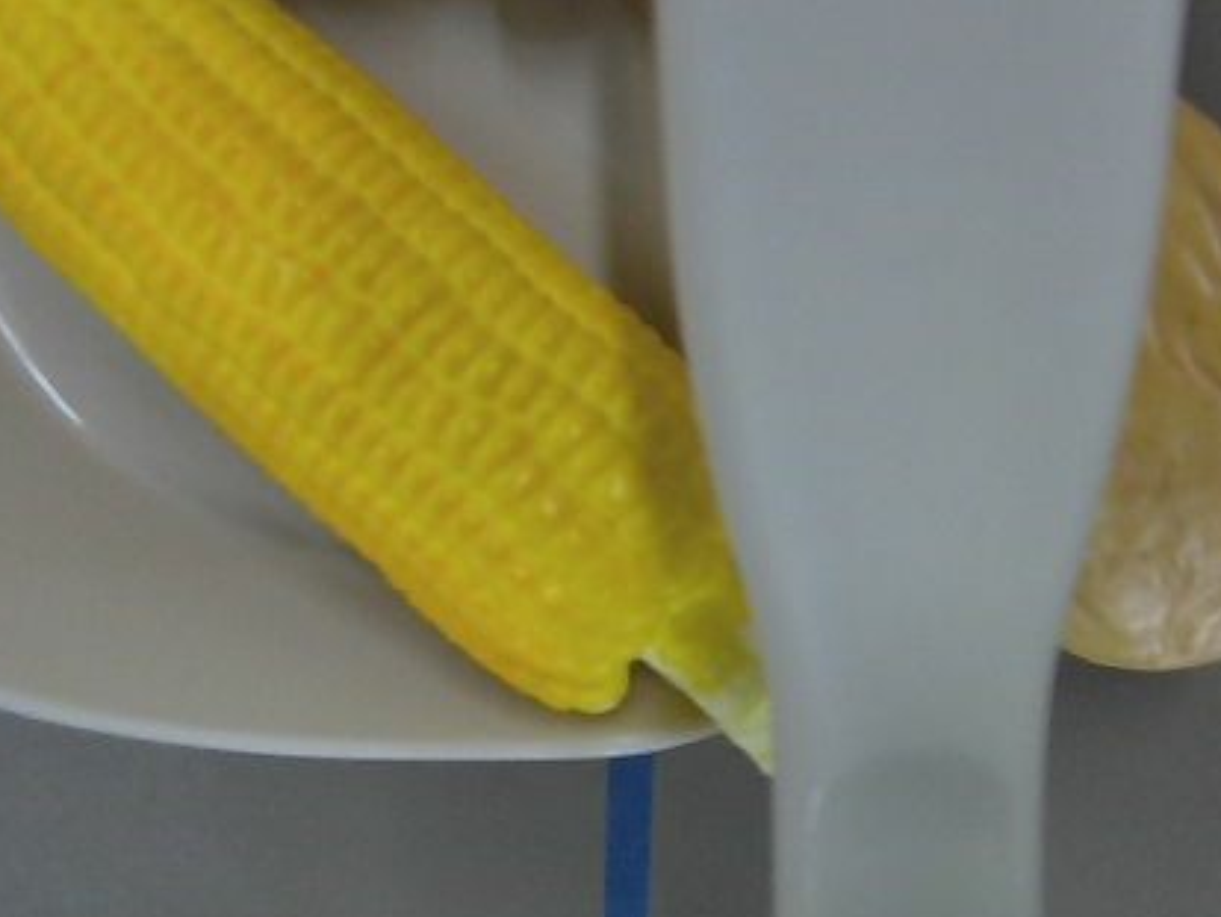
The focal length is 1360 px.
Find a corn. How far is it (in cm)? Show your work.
Pixel: (328, 281)
Endpoints: (201, 409), (441, 149)
Size in the image = √((441 − 201)² + (409 − 149)²) = 354 px
Real size ≈ 5.1 cm
Distance from the camera = focal length × real size / size in the image = 1360 × 5.1 / 354 = 19.6 cm
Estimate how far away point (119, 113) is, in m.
0.19
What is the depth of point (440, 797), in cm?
30.3
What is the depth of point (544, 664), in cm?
19.1
